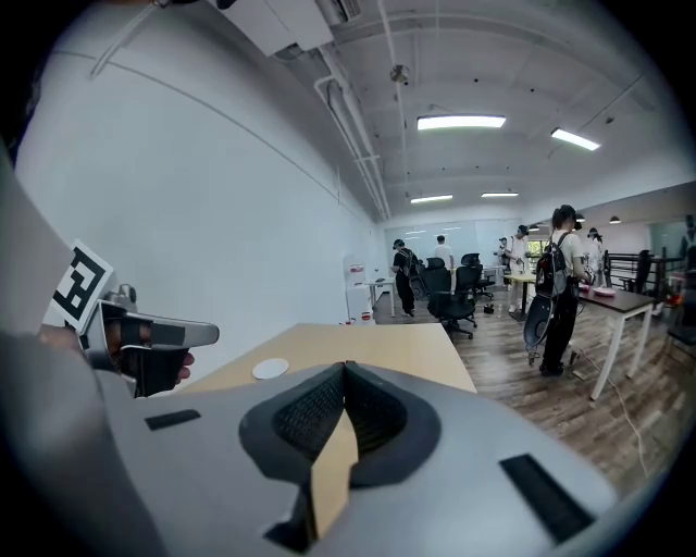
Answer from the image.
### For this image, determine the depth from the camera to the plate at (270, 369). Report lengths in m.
About 0.59 metres

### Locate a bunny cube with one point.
Can't see any bunny cube

